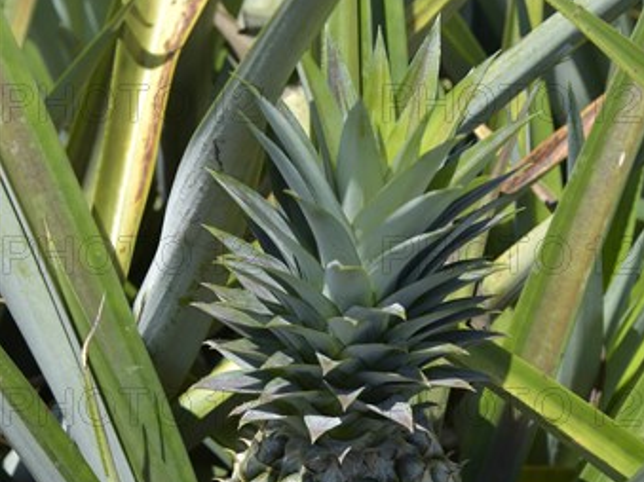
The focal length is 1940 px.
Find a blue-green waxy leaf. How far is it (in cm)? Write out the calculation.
Location: (358, 164)
Opposite edges: (352, 219), (359, 101)
Size in the image = √((359 − 352)² + (219 − 101)²) = 118 px
True size ≈ 5.0 cm
Depth = focal length × true size / size in the image = 1940 × 5.0 / 118 = 82.2 cm
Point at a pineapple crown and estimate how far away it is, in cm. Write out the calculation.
Location: (356, 251)
Opposite edges: (310, 437), (435, 27)
Size in the image = √((435 − 310)² + (437 − 27)²) = 429 px
True size ≈ 18.5 cm
Depth = focal length × true size / size in the image = 1940 × 18.5 / 429 = 83.7 cm
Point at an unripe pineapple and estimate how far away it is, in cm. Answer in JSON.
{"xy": [348, 429], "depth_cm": 85.5}
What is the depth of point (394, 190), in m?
0.817
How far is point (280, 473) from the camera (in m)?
0.850
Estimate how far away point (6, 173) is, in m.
0.925
